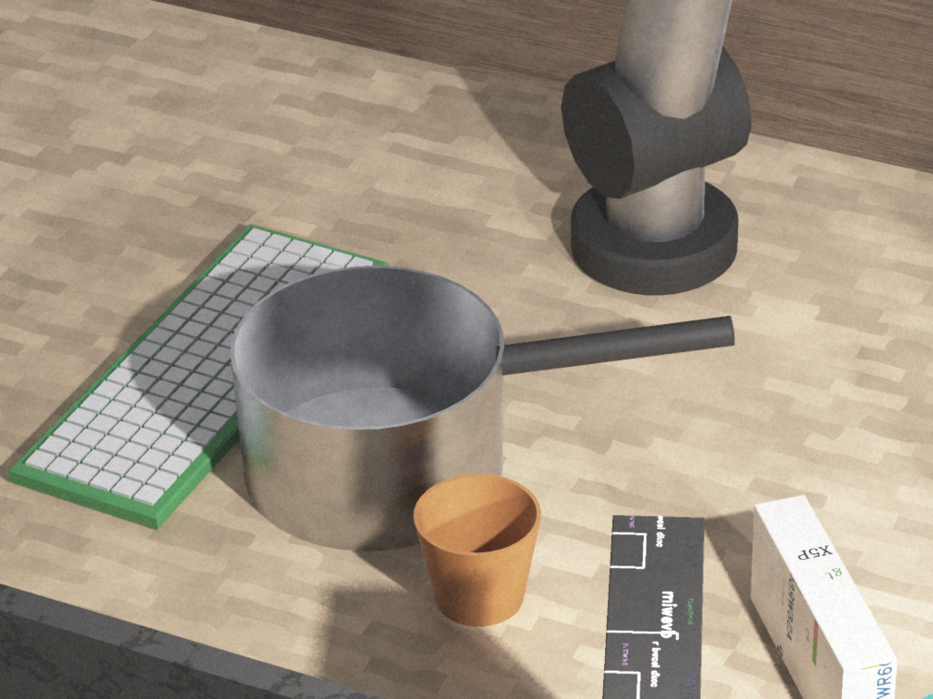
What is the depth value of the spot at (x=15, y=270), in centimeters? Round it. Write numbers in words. two hundred sixty-seven centimetres
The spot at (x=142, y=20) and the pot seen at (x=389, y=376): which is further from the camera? the spot at (x=142, y=20)
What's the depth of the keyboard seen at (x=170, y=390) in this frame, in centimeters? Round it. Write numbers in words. two hundred fifty-one centimetres
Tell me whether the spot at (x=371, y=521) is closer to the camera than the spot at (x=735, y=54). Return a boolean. true
